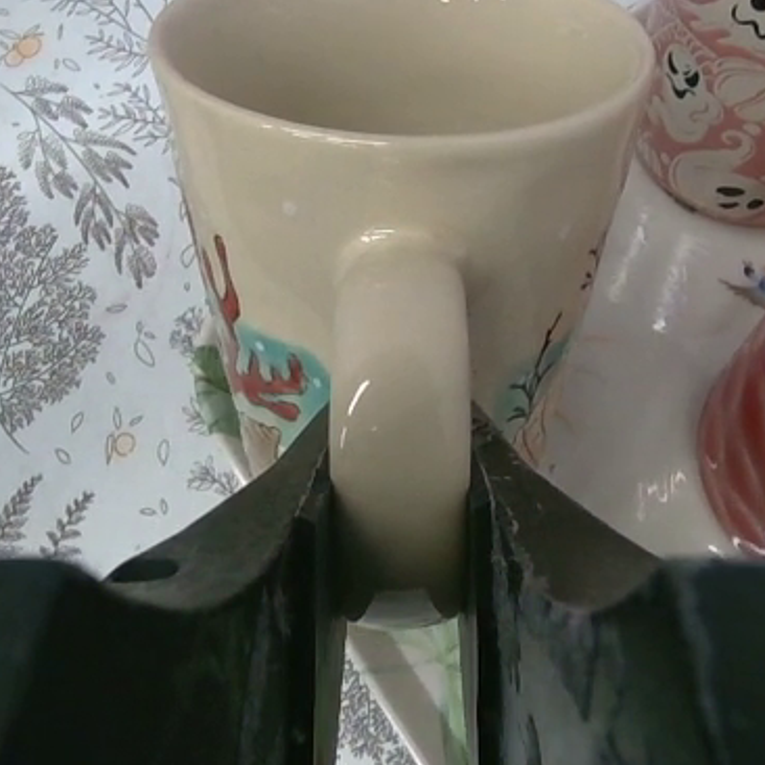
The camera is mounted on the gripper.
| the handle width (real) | 18 mm |
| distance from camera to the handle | 113 mm |
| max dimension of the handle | 55 mm |
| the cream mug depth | 189 mm |
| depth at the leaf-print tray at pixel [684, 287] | 272 mm |
